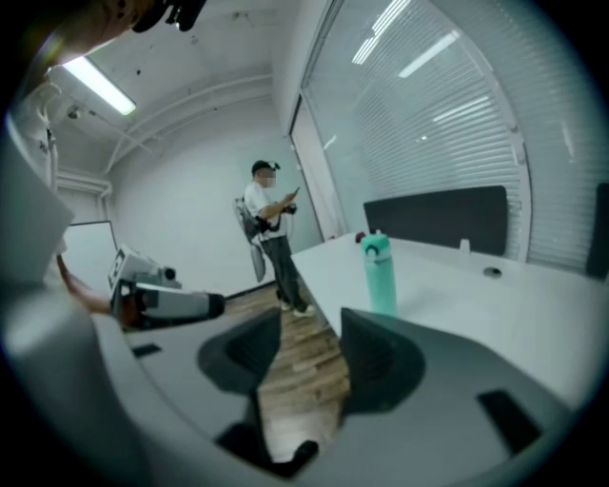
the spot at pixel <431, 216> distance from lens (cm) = 52.2
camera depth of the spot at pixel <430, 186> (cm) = 50.3
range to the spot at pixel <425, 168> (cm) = 49.0
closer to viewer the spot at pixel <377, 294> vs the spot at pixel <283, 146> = spot at pixel <377, 294>
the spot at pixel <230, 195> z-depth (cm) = 217.5
